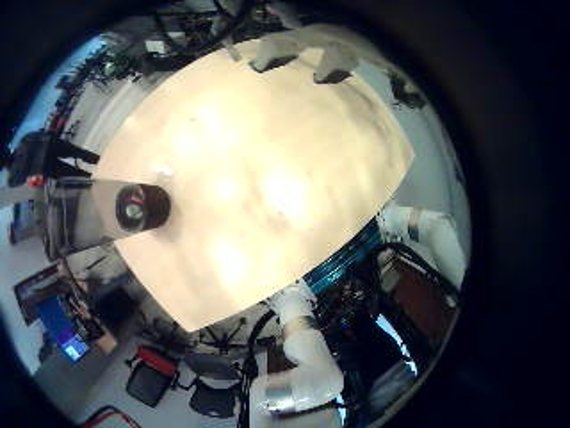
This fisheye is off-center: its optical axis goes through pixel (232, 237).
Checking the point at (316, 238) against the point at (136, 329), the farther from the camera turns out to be the point at (136, 329).
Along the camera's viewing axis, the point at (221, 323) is 133 centimeters out.
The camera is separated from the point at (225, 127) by 26 centimeters.
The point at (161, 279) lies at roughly 39 centimeters from the camera.
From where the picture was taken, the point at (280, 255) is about 32 centimeters away.
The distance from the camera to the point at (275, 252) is 32 centimeters.
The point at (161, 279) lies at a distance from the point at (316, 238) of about 46 centimeters.
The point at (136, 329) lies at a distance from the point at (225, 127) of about 265 centimeters.
